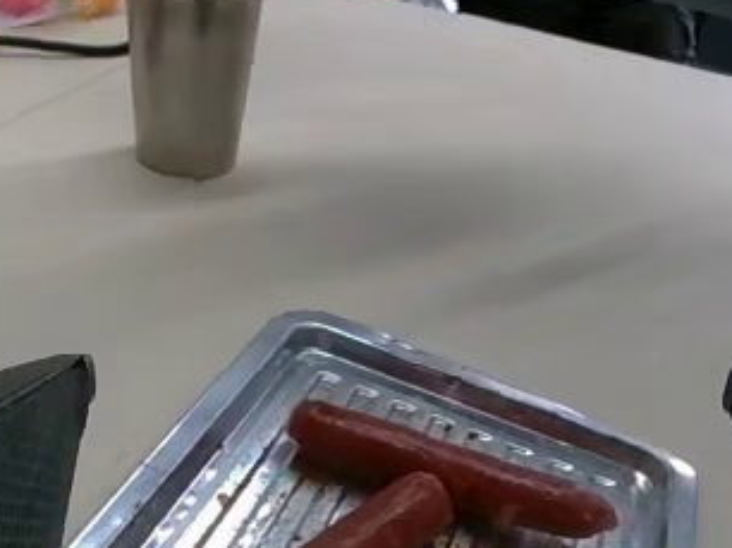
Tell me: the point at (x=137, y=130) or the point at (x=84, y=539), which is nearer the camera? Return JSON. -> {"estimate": "point at (x=84, y=539)"}
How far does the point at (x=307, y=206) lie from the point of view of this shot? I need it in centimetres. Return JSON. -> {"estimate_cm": 44.4}
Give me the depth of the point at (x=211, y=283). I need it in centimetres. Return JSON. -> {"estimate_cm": 37.0}
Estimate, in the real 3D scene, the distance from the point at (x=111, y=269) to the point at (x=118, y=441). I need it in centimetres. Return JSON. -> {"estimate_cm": 11.1}
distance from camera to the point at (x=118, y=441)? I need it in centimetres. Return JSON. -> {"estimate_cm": 27.6}
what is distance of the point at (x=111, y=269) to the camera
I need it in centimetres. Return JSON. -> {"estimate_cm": 37.0}
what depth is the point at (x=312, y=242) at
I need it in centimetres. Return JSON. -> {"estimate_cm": 41.3}
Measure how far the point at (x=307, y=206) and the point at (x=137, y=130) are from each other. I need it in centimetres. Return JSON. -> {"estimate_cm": 9.5}
